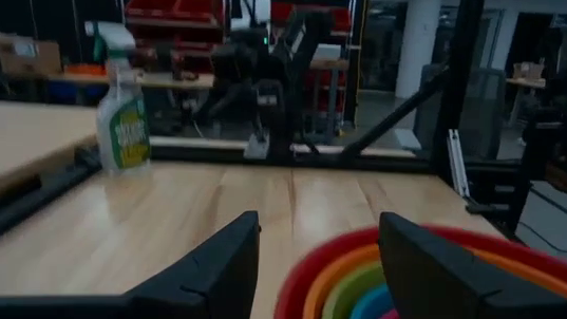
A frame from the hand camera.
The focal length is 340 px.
**Looking at this photo, is pixel x=342, y=128 or pixel x=77, y=164 farther from where the picture was taken?
[A] pixel x=342, y=128
[B] pixel x=77, y=164**
[A]

**What's the distance from my viewpoint to pixel x=291, y=145?
[A] 9 inches
[B] 17 inches
[C] 31 inches
[D] 5 inches**
[C]

**Find the distance between pixel x=71, y=87 and the camera.
[A] 73 inches
[B] 135 inches
[C] 40 inches**
[B]

**I wonder if pixel x=483, y=236 is further away from the camera than pixel x=79, y=228.
[A] Yes
[B] No**
[B]

